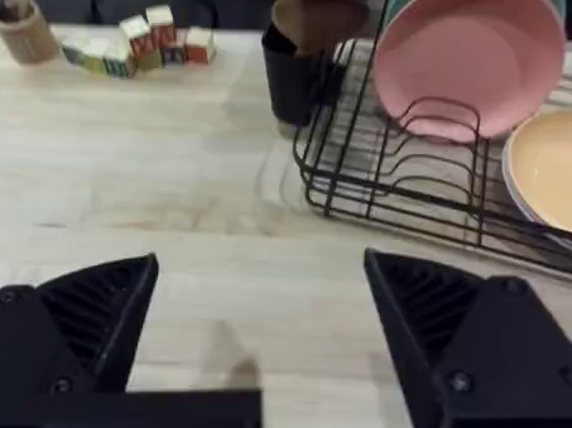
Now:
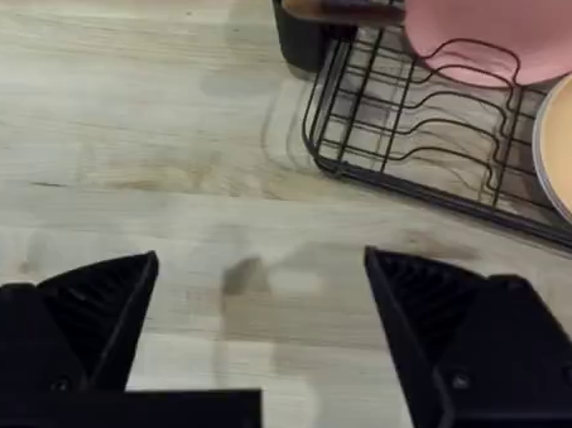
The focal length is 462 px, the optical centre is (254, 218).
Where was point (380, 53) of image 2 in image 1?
[360, 118]
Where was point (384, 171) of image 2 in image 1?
[372, 205]
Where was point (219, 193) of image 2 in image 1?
[216, 231]
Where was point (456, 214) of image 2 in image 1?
[444, 246]
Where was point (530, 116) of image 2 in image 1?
[497, 160]
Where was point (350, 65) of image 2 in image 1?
[334, 124]
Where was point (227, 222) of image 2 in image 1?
[224, 257]
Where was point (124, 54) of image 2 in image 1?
[136, 123]
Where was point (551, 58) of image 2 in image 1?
[503, 111]
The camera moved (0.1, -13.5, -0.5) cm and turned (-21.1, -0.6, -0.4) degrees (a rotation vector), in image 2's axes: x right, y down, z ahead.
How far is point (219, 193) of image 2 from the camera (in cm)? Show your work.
In image 1: (216, 231)
Lens distortion: small
Without the rotation = (216, 231) rotated by (21.1, 0.6, 0.4) degrees = (219, 54)
Disparity in y = 54 - 193 = -139 px
Pixels from centre = 54 - 218 = -164 px
Depth = (focal length × move down - pixels from centre × move ahead) / disparity = (462 × (-13.5) - (-164) × (-0.5)) / (-139) = (-6237 - 82) / (-139) = -6319 / (-139) = 45.5 cm
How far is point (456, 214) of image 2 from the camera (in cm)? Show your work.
In image 1: (444, 246)
Lens distortion: small
Without the rotation = (444, 246) rotated by (21.1, 0.6, 0.4) degrees = (459, 72)
Disparity in y = 72 - 214 = -142 px
Pixels from centre = 72 - 218 = -146 px
Depth = (focal length × move down - pixels from centre × move ahead) / disparity = (462 × (-13.5) - (-146) × (-0.5)) / (-142) = (-6237 - 73) / (-142) = -6310 / (-142) = 44.4 cm
